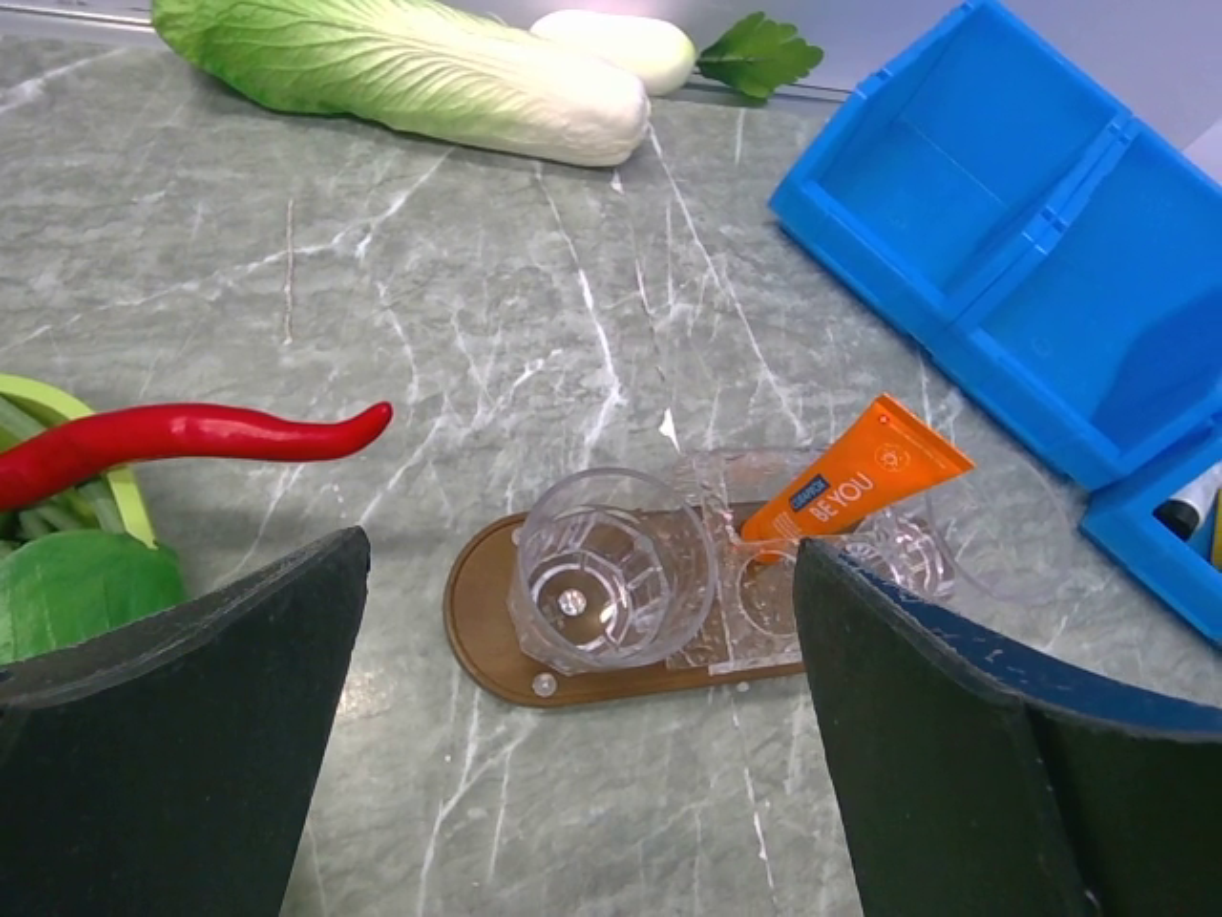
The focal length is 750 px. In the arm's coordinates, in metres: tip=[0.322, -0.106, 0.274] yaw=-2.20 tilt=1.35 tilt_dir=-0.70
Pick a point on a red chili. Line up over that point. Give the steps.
Red chili: at (96, 444)
Spot straight below the gripper: (454, 719)
Error right in the picture: about -0.153 m
Error up in the picture: about 0.080 m
Picture right, in the arm's axes = (cos(yaw), sin(yaw)) = (cos(-2.20), sin(-2.20)) = (-0.589, -0.808)
Picture up, in the arm's axes = (-sin(yaw), cos(yaw)) = (0.808, -0.589)
Move = error right * picture right + error up * picture up = -0.153 * (-0.589, -0.808) + 0.080 * (0.808, -0.589) = (0.155, 0.077) m
Target = tip + move = (0.322, -0.106) + (0.155, 0.077) = (0.477, -0.029) m
Distance to move = sqrt(0.155^2 + 0.077^2) = 0.173 m
Lined up before the move (within 0.02 m)? 0.173 >= 0.02, so no
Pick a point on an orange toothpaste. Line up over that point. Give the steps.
Orange toothpaste: at (888, 457)
Spot straight below the gripper: (454, 719)
Error right in the picture: about 0.154 m
Error up in the picture: about 0.091 m
Picture right, in the arm's axes = (cos(yaw), sin(yaw)) = (cos(-2.20), sin(-2.20)) = (-0.589, -0.808)
Picture up, in the arm's axes = (-sin(yaw), cos(yaw)) = (0.808, -0.589)
Move = error right * picture right + error up * picture up = 0.154 * (-0.589, -0.808) + 0.091 * (0.808, -0.589) = (-0.017, -0.178) m
Target = tip + move = (0.322, -0.106) + (-0.017, -0.178) = (0.305, -0.284) m
Distance to move = sqrt((-0.017)^2 + (-0.178)^2) = 0.179 m
Lined up before the move (within 0.02 m)? 0.179 >= 0.02, so no
